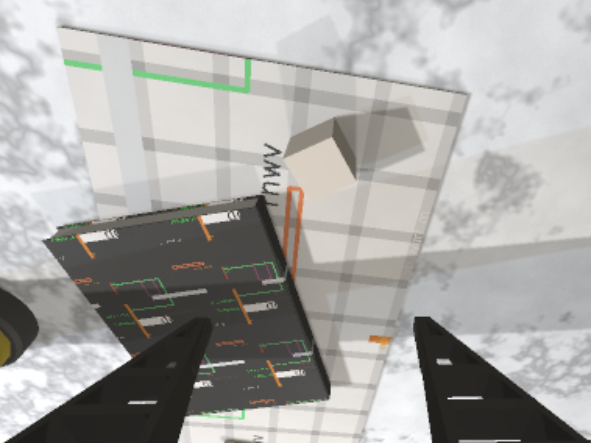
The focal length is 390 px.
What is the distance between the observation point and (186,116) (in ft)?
0.82

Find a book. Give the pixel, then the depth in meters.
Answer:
(203,279), 0.309 meters

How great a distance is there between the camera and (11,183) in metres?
0.30

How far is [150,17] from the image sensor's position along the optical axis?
22.3 centimetres

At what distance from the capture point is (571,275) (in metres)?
0.28

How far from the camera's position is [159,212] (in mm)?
297

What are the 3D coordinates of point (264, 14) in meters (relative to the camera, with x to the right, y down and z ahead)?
(-0.015, -0.113, 0.212)

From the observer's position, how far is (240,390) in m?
0.39

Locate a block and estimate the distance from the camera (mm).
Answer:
(322, 159), 220 mm

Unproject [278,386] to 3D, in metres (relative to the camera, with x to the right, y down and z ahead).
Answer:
(-0.011, 0.151, 0.378)

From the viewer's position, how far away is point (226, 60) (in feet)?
0.75

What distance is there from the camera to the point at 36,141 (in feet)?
0.92
